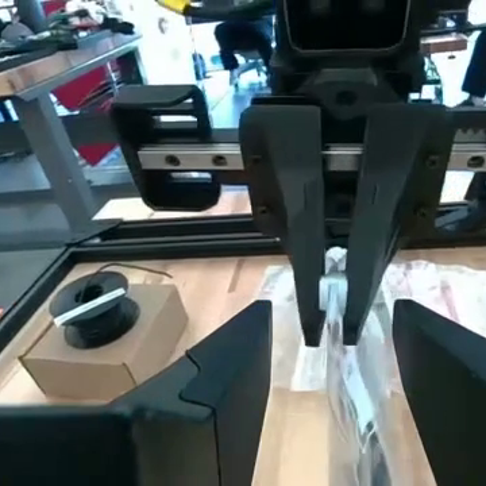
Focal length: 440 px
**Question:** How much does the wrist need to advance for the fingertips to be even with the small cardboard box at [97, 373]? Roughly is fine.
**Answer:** 21 cm

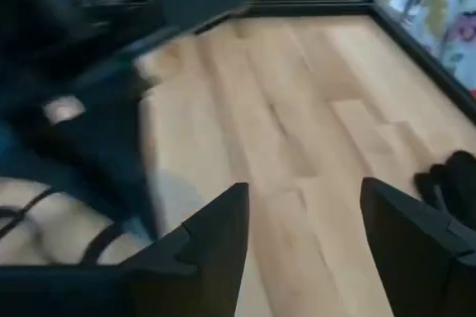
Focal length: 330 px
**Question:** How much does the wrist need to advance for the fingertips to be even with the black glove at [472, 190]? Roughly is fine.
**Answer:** 19 cm

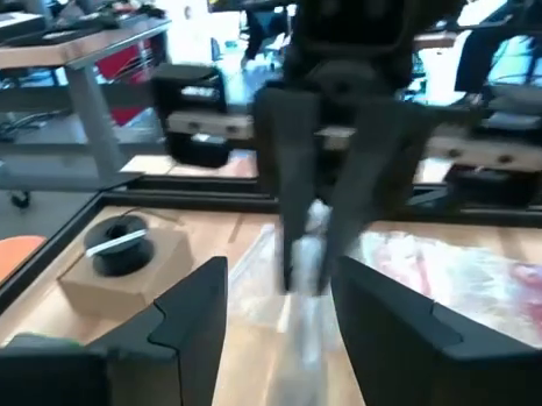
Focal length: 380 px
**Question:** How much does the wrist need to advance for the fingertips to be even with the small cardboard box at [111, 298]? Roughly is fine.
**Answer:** 24 cm

